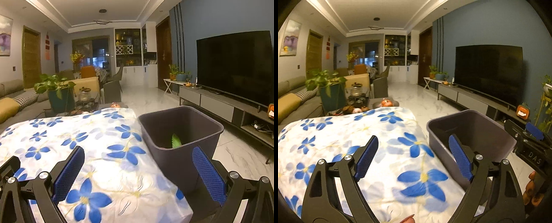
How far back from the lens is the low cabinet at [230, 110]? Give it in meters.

1.23 metres

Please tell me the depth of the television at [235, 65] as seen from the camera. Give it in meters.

1.29 metres

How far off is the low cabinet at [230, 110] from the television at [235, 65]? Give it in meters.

0.62 metres

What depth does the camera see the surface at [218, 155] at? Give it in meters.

1.02 metres

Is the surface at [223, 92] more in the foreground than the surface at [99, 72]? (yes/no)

Yes

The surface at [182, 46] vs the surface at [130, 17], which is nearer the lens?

The surface at [182, 46]

